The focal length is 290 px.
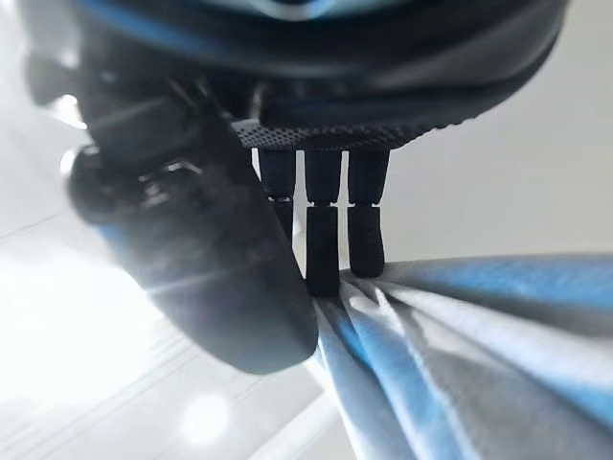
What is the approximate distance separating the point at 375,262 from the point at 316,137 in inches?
2.32

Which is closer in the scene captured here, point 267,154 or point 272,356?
point 272,356

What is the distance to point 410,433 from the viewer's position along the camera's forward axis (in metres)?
0.06

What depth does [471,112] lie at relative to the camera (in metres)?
0.06

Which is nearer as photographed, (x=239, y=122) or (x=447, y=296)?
(x=239, y=122)

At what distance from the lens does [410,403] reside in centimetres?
6.8

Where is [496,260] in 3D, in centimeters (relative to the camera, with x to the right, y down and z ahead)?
(5.9, 0.6, 9.0)

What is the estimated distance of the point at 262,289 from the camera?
6.8cm

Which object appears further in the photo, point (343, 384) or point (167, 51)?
point (343, 384)

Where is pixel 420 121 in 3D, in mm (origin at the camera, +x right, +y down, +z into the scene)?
(25, -26, 64)

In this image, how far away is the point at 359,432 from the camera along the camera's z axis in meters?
0.07

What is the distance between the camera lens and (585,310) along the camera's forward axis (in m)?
0.07

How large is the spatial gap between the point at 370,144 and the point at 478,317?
0.06m

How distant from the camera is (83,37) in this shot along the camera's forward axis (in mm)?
43

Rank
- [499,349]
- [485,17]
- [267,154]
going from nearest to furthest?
[485,17]
[499,349]
[267,154]

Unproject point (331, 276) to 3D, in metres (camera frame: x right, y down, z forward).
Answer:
(0.010, 0.014, 0.113)

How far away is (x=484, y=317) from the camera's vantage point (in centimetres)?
7.4

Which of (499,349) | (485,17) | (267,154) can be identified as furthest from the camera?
(267,154)

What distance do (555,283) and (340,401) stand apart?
6.6cm

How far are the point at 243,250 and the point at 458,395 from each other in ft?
0.19

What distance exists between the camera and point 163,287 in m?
0.06

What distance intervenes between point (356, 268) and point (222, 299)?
2.64 inches

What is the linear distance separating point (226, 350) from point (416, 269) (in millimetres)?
69
